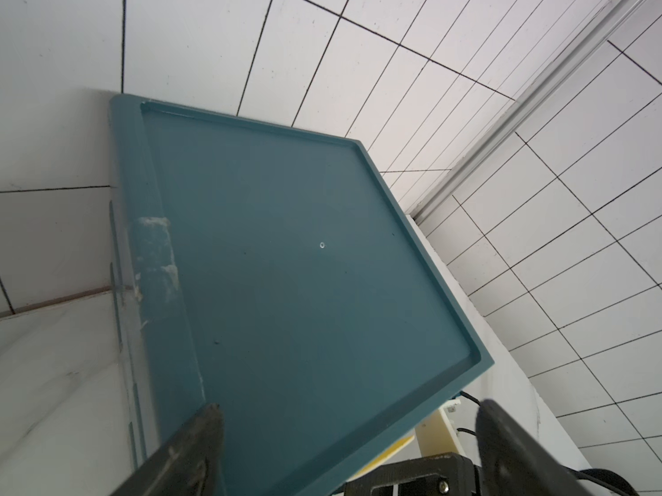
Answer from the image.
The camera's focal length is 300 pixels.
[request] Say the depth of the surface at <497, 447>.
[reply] 7.9 cm
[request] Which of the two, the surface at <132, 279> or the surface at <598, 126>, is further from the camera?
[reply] the surface at <598, 126>
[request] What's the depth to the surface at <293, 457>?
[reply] 11.0 cm
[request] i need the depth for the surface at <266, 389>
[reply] 11.8 cm
